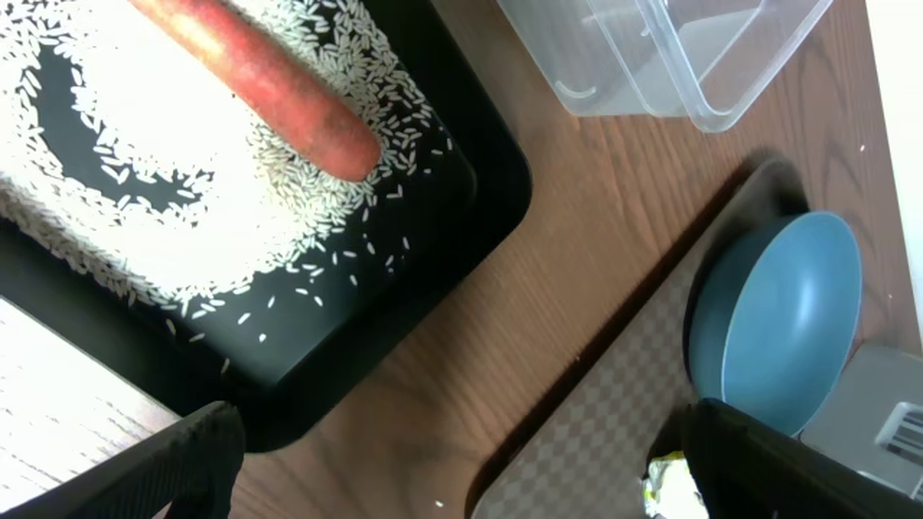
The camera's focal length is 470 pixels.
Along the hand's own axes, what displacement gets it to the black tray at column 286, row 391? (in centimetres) left by 8.6 centimeters, down by 8.4 centimeters and forward by 10.4 centimeters
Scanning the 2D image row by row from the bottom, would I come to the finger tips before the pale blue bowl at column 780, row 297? yes
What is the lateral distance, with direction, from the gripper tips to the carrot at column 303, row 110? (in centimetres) left by 6.5 centimeters
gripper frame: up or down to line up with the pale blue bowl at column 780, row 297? down
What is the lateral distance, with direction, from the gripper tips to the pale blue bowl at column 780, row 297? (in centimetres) right by 29.1 centimeters
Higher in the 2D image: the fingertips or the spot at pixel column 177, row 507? the fingertips
